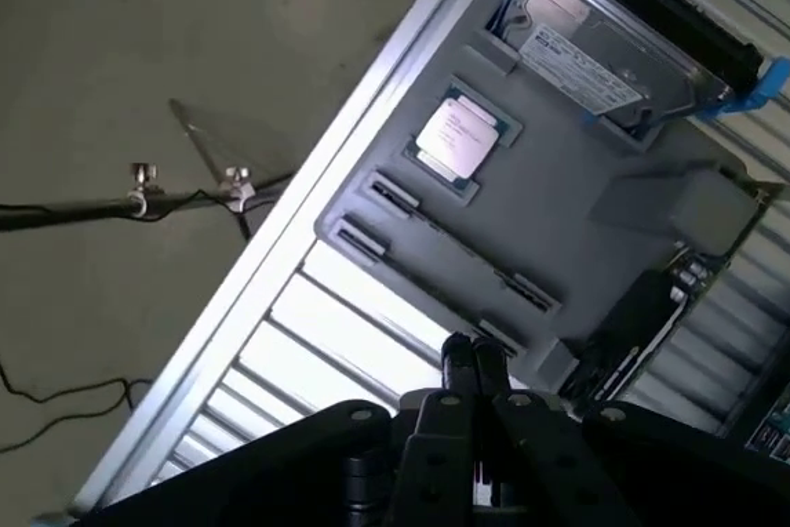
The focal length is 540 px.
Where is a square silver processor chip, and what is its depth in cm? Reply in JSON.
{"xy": [459, 134], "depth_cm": 34.1}
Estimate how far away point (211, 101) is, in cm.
124.7
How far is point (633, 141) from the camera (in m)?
0.32
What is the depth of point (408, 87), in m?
0.36
